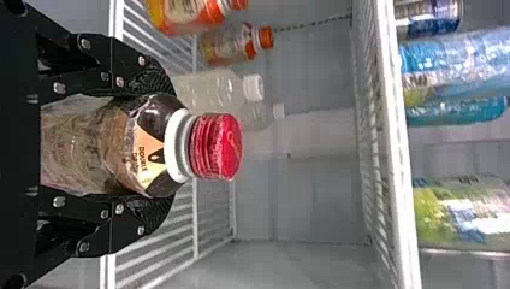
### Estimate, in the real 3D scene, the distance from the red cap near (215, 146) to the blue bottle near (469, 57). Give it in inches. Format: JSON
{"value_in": 9.6}

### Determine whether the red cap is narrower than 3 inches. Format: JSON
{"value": true}

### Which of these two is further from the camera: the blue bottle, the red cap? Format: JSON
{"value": "blue bottle"}

